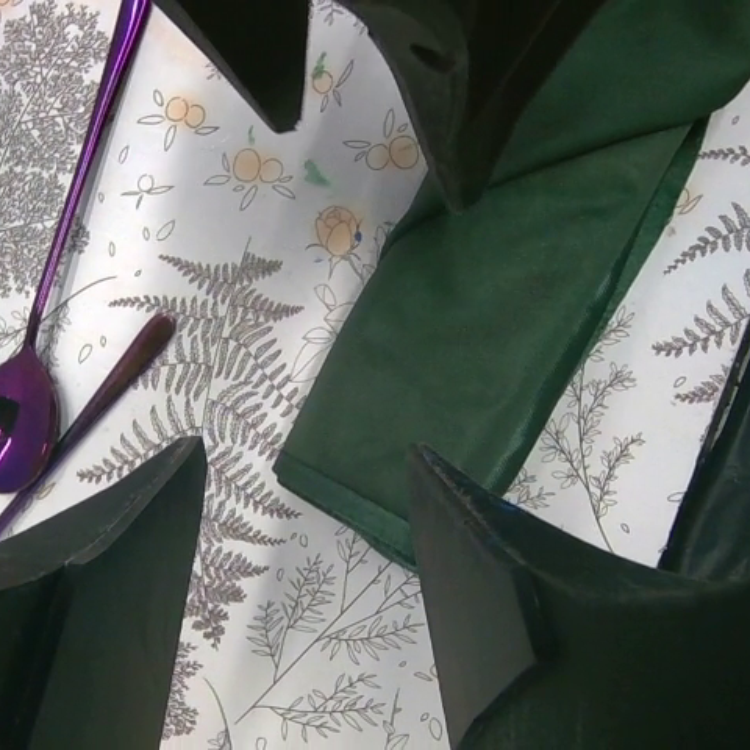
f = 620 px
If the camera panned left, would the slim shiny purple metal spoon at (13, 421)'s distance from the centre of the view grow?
no

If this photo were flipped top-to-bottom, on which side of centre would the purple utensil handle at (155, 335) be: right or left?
left

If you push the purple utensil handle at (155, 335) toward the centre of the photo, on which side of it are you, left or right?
left

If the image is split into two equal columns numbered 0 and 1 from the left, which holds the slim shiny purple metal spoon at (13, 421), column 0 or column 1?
column 0

